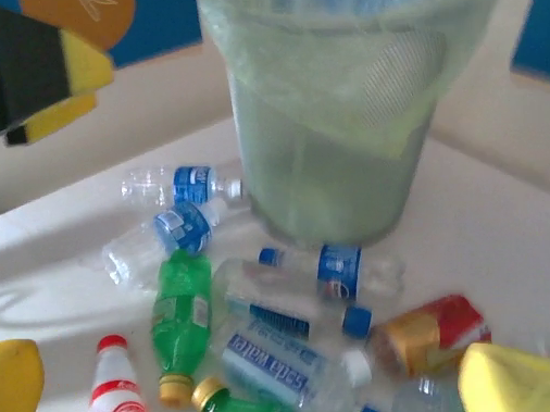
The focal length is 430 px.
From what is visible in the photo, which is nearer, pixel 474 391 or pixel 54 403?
pixel 474 391

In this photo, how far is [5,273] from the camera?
51.4 cm

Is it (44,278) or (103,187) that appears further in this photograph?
(103,187)

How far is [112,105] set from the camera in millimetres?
698

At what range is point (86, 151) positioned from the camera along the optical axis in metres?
0.709

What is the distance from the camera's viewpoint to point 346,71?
34.8 cm

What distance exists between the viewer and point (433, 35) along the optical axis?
0.341 metres

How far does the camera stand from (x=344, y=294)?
1.472 feet

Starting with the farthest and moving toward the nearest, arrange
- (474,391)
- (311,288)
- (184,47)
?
(184,47) → (311,288) → (474,391)

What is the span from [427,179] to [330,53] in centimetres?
36.2

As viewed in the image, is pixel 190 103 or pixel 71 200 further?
pixel 190 103

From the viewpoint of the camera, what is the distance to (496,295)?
1.579 ft

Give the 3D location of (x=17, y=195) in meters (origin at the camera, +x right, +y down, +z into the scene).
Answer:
(-0.423, -0.018, 0.672)

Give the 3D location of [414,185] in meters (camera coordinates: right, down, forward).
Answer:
(0.202, -0.030, 0.634)

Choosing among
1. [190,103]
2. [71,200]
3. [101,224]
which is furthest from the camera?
[190,103]

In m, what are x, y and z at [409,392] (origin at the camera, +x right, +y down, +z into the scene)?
(0.110, 0.154, 0.357)

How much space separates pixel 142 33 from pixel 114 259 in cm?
39.2

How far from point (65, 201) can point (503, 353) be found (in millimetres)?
643

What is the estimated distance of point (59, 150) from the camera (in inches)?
26.67

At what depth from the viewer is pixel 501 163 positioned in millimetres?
687

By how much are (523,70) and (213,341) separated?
55.0 centimetres

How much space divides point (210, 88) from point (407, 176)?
17.87 inches

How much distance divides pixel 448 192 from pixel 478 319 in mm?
266
